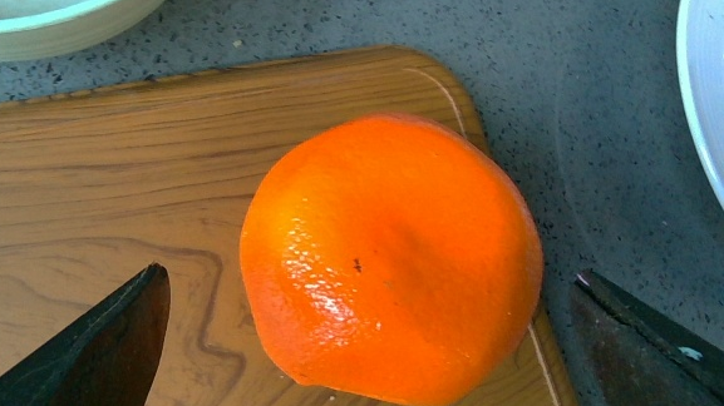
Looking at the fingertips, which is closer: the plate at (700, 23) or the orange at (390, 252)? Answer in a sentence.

Go with the orange.

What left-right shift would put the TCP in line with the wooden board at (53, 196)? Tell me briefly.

Just about 8.8 cm left.

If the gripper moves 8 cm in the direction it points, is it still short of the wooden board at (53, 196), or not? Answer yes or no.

No

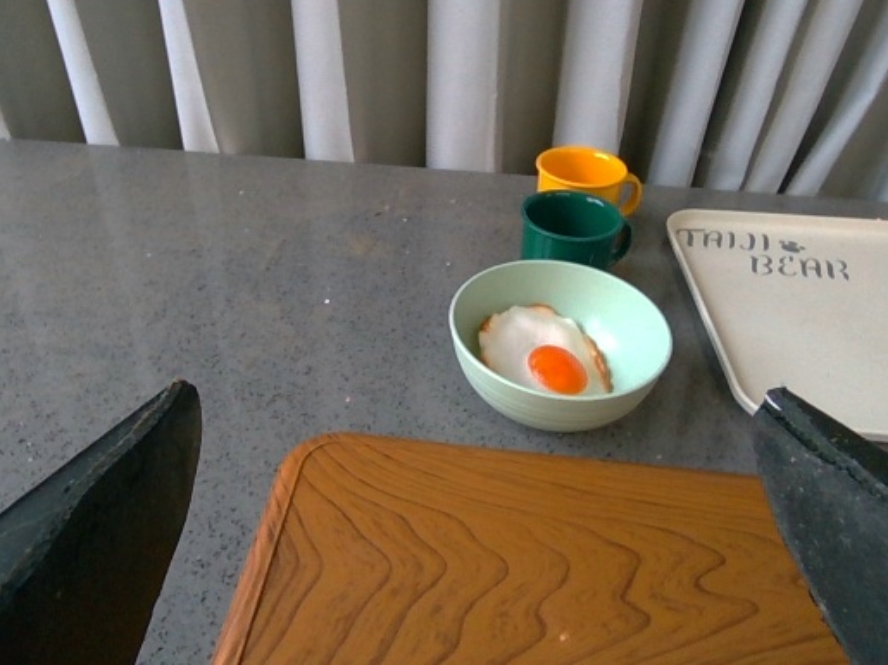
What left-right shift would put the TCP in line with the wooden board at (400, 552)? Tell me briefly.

Just about 1.3 cm left.

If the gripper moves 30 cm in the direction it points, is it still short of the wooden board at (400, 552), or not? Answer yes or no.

No

